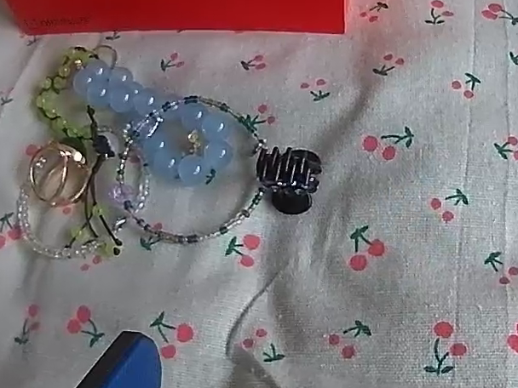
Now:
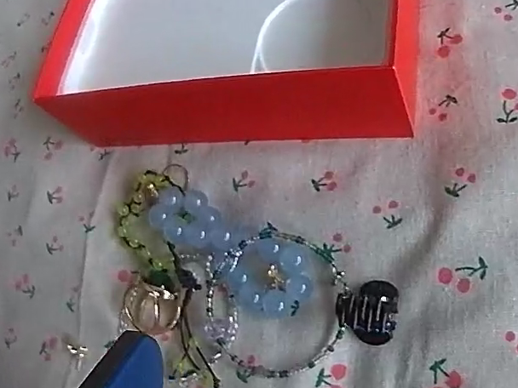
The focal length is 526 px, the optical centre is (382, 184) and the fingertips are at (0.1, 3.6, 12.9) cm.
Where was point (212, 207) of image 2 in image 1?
[137, 82]
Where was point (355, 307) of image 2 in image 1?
[278, 161]
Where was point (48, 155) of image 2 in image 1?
out of view
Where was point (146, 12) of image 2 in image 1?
out of view
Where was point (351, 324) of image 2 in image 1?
[272, 180]
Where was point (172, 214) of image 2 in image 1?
[97, 81]
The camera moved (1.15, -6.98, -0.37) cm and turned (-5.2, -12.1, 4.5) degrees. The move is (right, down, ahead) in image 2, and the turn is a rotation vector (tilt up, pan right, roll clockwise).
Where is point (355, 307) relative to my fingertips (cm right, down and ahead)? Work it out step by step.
In image 1: (278, 161)
Lens distortion: small
With the camera's turn undone = (278, 161) rotated by (5.2, 12.1, -4.5) degrees = (387, 117)
Shift in y = 117 − 307 = -190 px
Pixels from centre = 117 − 184 = -67 px
Depth = (focal length × move down − pixels from centre × move ahead) ÷ shift = (526 × (-6.98) − (-67) × (-0.37)) ÷ (-190) = (-3671.48 − 24.79) ÷ (-190) = -3696.27 ÷ (-190) = 19.5 cm
Right of the camera = (x − centre x) × depth ÷ focal length = (355 − 382) × 19.5 ÷ 526 = -1.0 cm
Down from the camera = (y − centre y) × depth ÷ focal length = (307 − 184) × 19.5 ÷ 526 = 4.6 cm
From the fingertips = (right, down, depth) − fingertips = (-1.0, 4.6, 19.5) − (0.1, 3.6, 12.9) = (-1.1, 1.0, 6.6) cm
Between the fingers? no
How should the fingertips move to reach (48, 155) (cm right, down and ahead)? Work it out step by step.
In image 1: out of view, so can't triangulate
Depth by eye ≈ 25.9 cm
Right of the camera ≈ -19.3 cm
Down from the camera ≈ -1.7 cm
From the fingertips = (right, down, depth) − fingertips = (-19.3, -1.7, 25.9) − (0.1, 3.6, 12.9) = (-19.4, -5.3, 13.0) cm
Between the fingers? no
